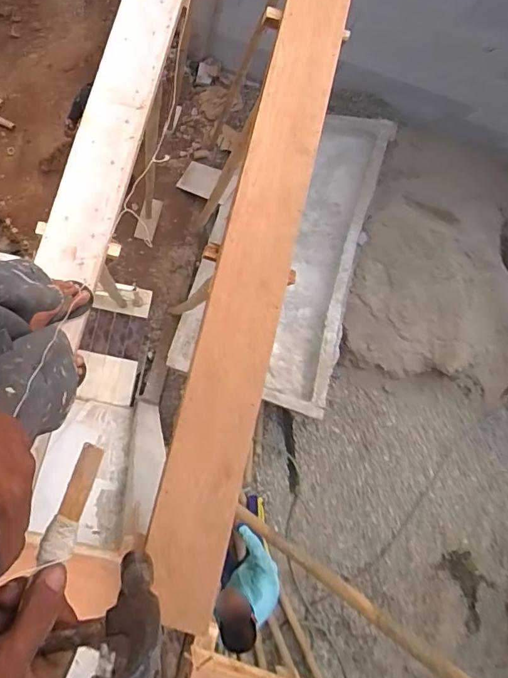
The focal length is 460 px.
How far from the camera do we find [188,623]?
1.21 m

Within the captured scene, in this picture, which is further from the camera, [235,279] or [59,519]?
[235,279]

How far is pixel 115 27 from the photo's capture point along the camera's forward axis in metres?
1.19

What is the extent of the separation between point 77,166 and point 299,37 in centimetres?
75.5

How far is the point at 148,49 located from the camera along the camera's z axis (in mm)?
1204

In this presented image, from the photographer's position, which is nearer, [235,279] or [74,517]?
[74,517]

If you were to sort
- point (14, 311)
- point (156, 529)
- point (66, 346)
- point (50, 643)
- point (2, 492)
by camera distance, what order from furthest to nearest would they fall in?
point (156, 529), point (66, 346), point (14, 311), point (50, 643), point (2, 492)

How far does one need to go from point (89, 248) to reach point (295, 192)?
1.926 feet

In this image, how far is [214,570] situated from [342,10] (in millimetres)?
1516

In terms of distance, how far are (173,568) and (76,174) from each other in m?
1.01

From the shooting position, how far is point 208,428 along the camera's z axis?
1.22 metres

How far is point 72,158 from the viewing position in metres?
1.19

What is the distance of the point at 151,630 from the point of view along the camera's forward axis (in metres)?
0.35

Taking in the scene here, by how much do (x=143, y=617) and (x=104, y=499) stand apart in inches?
73.55

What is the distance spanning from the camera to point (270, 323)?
123.2cm

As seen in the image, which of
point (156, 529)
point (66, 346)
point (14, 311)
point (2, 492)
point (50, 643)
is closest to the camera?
point (2, 492)

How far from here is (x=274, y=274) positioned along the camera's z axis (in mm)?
1230

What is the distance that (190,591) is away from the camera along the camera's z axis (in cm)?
118.2

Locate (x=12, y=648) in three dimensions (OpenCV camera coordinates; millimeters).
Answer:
(-152, 180, 305)

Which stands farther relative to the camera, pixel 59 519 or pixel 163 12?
pixel 163 12

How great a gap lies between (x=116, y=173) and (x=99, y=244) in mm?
208

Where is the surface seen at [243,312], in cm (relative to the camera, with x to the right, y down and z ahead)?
(-4.5, -9.2, 123.0)

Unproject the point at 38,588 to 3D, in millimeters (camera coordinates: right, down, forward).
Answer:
(-149, 157, 328)
